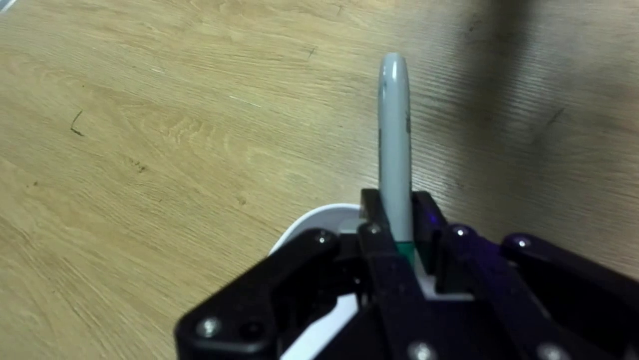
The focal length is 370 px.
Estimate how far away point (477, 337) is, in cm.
8.3
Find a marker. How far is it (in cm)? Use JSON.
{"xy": [393, 98], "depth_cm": 17.1}
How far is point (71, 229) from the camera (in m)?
0.369
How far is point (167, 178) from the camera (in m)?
0.368
